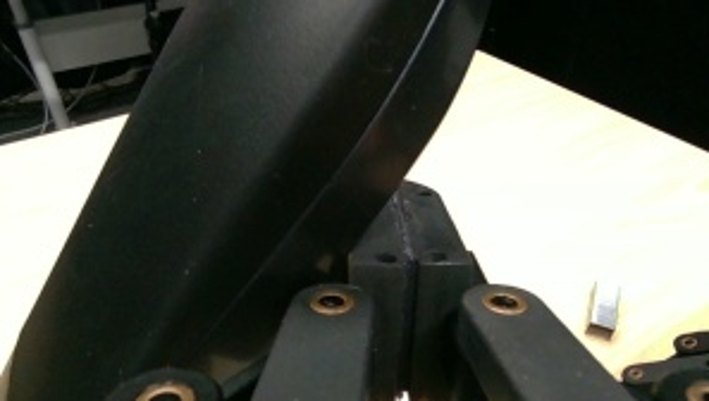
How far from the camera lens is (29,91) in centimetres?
168.9

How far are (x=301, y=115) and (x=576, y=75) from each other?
3.694 feet

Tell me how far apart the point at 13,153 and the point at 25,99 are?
1.548 metres

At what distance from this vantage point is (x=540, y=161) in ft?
1.331

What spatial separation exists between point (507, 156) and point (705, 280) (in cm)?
16.2

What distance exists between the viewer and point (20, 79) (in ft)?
5.437

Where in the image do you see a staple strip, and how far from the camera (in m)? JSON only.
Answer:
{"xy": [602, 301], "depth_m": 0.276}

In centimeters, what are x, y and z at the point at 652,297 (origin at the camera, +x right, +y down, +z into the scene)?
(16.8, 5.5, 28.9)

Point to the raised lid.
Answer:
(242, 177)

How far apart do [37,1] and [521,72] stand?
56.53 inches

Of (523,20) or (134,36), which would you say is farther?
(134,36)

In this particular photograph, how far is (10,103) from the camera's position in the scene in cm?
170.7

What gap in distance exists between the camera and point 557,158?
40.8cm

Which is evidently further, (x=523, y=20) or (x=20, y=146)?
(x=523, y=20)

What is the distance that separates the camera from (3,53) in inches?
62.82

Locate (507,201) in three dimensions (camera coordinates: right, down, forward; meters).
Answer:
(0.107, 0.001, 0.362)

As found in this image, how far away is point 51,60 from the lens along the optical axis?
144.4cm

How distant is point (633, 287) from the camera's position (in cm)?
29.6

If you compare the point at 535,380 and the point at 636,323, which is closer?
the point at 535,380
